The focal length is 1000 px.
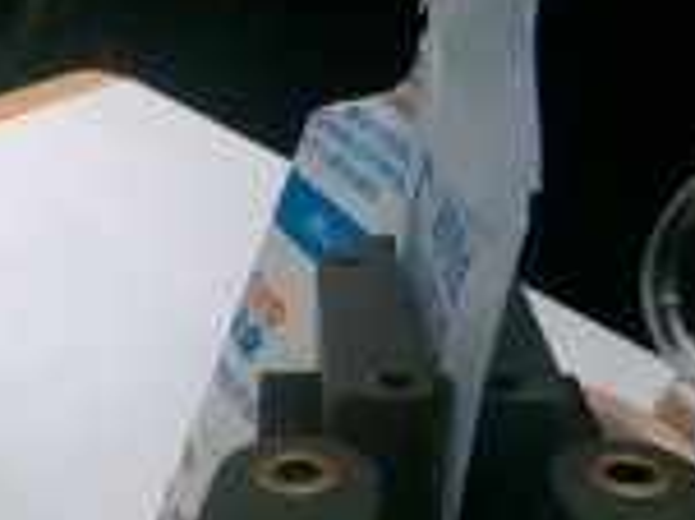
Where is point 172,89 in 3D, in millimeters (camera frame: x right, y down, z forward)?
(-275, -265, 1599)

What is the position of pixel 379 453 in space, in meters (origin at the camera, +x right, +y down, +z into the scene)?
(0.003, 0.017, 0.085)

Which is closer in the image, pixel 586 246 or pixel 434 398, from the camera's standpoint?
pixel 434 398

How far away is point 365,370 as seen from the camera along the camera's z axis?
89mm

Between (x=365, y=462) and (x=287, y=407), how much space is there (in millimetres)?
21

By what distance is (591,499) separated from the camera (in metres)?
0.074

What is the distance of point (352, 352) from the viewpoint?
0.093m

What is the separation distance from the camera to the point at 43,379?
389 millimetres

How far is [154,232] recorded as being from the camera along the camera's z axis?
49.5cm

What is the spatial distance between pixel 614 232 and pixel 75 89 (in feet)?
2.661

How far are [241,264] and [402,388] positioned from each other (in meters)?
0.408

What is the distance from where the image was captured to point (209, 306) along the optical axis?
0.458m

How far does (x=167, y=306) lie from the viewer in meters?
0.449

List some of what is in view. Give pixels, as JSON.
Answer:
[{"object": "pouch", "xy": [462, 158]}]

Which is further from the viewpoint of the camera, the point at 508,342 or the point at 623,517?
the point at 508,342

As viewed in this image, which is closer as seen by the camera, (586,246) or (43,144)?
(43,144)

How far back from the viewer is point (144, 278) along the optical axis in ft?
1.518

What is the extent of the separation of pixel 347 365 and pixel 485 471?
1.5 cm
